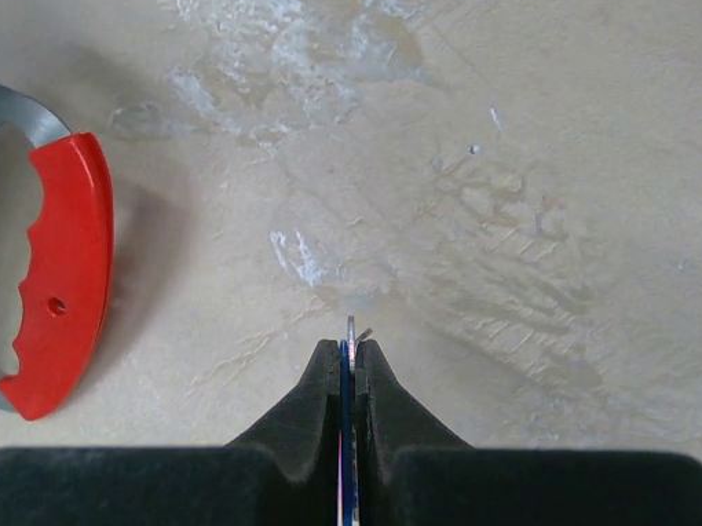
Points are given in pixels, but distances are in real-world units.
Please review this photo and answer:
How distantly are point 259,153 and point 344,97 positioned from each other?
0.119ft

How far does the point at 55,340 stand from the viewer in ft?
0.618

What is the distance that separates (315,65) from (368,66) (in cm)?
1.8

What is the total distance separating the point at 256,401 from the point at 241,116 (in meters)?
0.104

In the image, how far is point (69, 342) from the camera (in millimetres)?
187

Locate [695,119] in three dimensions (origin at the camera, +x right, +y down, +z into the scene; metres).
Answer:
(0.116, -0.048, 0.182)

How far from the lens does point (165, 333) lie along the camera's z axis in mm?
203

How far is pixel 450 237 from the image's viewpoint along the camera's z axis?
192 millimetres

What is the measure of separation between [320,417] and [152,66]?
161 millimetres

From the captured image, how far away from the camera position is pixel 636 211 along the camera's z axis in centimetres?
18.5

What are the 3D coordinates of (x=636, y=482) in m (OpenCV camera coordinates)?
(0.017, 0.013, 0.032)

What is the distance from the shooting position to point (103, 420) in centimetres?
20.6

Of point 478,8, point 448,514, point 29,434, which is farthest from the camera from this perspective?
point 29,434

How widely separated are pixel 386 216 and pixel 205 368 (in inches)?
3.45

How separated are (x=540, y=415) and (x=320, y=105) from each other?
13.6 cm

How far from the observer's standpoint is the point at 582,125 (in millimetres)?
186

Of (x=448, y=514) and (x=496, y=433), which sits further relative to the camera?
(x=496, y=433)

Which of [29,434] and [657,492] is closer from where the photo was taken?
[657,492]

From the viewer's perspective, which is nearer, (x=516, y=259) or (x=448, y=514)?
(x=448, y=514)

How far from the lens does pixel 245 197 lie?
0.198m

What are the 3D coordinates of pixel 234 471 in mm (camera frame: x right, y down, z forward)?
(-7, 13, 33)

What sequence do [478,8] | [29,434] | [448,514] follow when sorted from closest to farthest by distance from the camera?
[448,514] → [478,8] → [29,434]

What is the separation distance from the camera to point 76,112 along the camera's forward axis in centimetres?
20.2
